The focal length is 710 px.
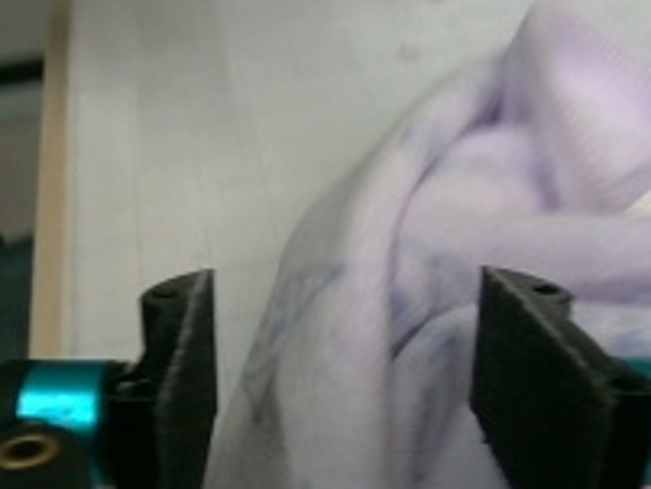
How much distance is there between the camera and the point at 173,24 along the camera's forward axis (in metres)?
0.33

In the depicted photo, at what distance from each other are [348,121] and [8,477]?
0.755ft

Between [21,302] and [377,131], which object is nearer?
[377,131]

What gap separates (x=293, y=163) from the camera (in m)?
0.26

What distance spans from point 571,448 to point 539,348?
0.045 feet

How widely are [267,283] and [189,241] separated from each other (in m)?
0.03

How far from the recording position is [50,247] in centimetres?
24.0

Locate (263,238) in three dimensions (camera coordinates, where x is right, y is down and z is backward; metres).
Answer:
(-0.021, -0.002, -0.239)

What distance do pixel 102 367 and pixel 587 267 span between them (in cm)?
12.9

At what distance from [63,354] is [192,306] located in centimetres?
13.5

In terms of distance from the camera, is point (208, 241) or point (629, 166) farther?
point (208, 241)

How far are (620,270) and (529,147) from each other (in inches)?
2.41

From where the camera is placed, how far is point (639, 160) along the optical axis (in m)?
0.22

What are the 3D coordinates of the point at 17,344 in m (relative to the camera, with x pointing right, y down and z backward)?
(-0.148, 0.048, -0.325)

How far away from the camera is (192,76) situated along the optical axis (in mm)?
301

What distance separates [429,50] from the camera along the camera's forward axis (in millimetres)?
304

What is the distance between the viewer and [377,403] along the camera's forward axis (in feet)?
0.40

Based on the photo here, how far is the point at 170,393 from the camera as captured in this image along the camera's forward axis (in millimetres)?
74

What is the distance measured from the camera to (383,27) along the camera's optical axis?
0.32m

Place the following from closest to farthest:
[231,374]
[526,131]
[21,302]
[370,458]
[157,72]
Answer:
1. [370,458]
2. [231,374]
3. [526,131]
4. [157,72]
5. [21,302]

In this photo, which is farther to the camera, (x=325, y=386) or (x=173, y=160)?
(x=173, y=160)

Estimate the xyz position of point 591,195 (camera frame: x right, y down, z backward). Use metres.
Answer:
(0.076, -0.013, -0.210)

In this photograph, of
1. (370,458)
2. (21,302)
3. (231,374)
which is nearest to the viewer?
(370,458)
